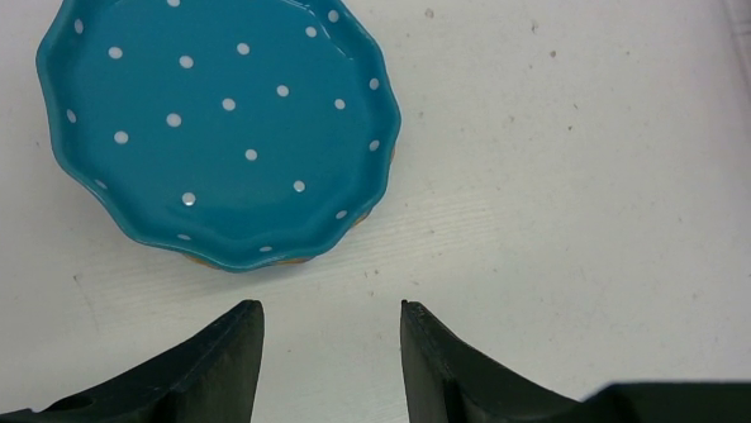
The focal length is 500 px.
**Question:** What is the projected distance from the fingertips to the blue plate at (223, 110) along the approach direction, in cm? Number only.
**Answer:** 16.0

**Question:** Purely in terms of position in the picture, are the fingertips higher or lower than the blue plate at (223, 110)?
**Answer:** lower

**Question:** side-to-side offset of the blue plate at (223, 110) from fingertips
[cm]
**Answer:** left by 6.5

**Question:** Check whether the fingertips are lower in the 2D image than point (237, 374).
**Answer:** no

